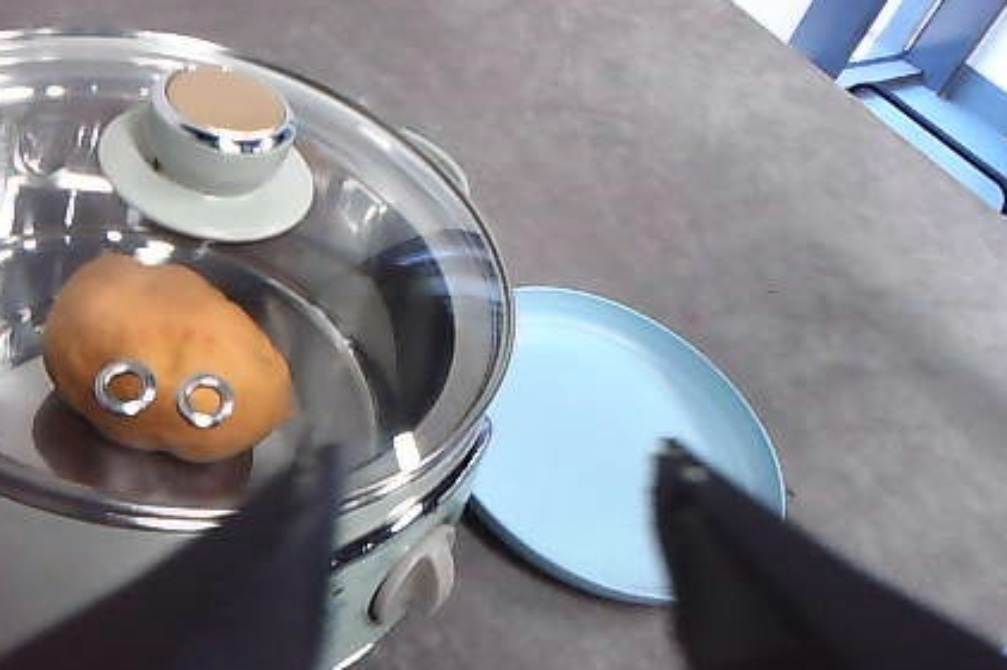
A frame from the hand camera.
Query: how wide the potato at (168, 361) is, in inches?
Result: Something like 2.5 inches.
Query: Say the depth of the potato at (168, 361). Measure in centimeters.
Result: I'd say 38.0 centimeters.
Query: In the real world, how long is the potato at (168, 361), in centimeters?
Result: 9.2 centimeters end to end.
